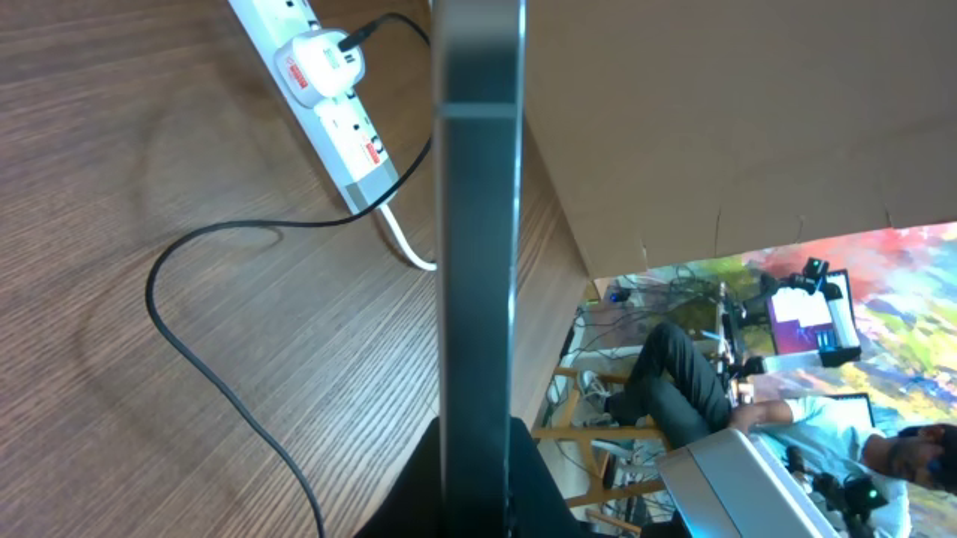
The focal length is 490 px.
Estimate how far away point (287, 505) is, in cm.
35.2
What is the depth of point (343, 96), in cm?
42.6
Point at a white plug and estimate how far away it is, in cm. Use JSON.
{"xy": [320, 69], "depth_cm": 37.0}
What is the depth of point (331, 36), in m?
0.379
